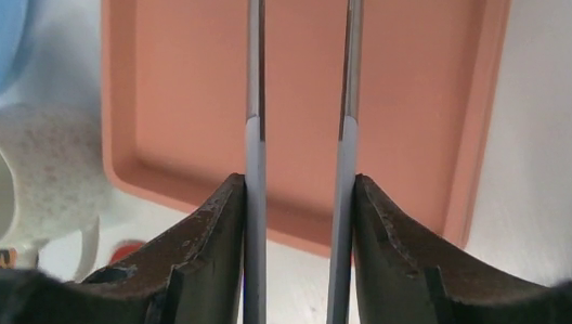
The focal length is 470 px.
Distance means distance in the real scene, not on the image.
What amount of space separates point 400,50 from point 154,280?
0.660ft

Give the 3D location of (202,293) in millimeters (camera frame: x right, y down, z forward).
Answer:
(-13, 20, 75)

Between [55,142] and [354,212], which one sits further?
[55,142]

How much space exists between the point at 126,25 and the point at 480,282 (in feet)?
0.93

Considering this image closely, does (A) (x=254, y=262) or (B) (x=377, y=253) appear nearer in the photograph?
(B) (x=377, y=253)

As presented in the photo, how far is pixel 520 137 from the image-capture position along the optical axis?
0.24 m

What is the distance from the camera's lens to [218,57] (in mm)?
286

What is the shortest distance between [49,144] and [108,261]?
0.411ft

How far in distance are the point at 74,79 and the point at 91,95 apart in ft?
0.07

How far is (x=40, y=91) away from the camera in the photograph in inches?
14.70

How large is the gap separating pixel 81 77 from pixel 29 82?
0.184 ft

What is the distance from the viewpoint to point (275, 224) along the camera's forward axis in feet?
0.90

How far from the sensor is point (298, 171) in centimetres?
28.1

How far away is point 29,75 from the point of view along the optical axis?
1.226 ft

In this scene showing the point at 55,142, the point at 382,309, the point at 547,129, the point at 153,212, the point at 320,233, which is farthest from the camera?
the point at 153,212

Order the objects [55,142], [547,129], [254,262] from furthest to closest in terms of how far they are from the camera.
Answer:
1. [55,142]
2. [547,129]
3. [254,262]

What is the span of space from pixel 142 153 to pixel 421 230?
0.26 meters

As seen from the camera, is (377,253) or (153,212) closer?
(377,253)

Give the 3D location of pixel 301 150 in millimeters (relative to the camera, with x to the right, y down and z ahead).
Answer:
(10, -7, 277)

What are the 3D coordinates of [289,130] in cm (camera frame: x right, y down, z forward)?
(0.2, -1.9, 27.8)

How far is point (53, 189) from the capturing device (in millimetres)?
292

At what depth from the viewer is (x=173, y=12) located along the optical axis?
291 mm

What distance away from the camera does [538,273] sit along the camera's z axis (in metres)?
0.25
